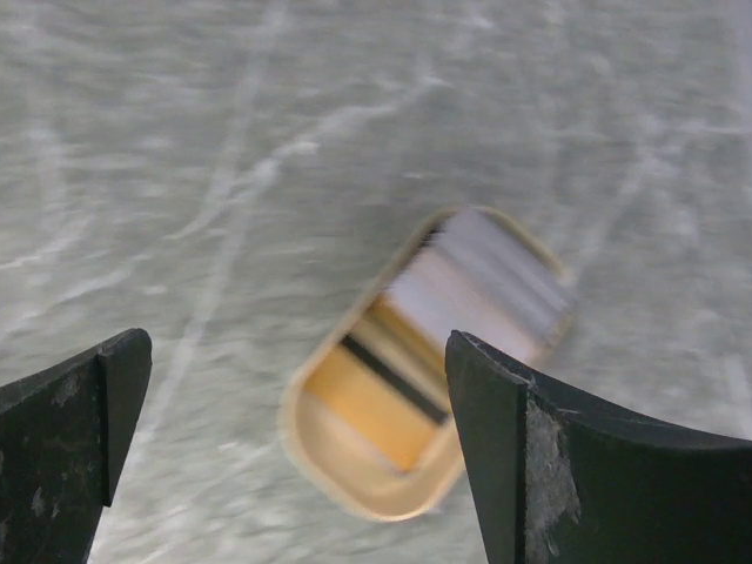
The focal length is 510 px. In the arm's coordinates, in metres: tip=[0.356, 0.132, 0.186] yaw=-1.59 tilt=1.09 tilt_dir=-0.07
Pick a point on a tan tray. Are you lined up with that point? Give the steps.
Tan tray: at (384, 494)
Where the gripper would land, going straight down: (282, 368)
Gap right in the picture ~ 0.060 m
Gap up in the picture ~ -0.073 m
Picture right, in the arm's axes = (cos(yaw), sin(yaw)) = (cos(-1.59), sin(-1.59)) = (-0.019, -1.000)
Picture up, in the arm's axes = (-sin(yaw), cos(yaw)) = (1.000, -0.019)
Move = gap right * picture right + gap up * picture up = 0.060 * (-0.019, -1.000) + (-0.073) * (1.000, -0.019) = (-0.074, -0.059) m
New position = tip + move = (0.356, 0.132) + (-0.074, -0.059) = (0.282, 0.073) m
Length of the move = sqrt((-0.074)**2 + (-0.059)**2) = 0.095 m
Lined up (within 0.02 m)? 0.095 >= 0.02, so no
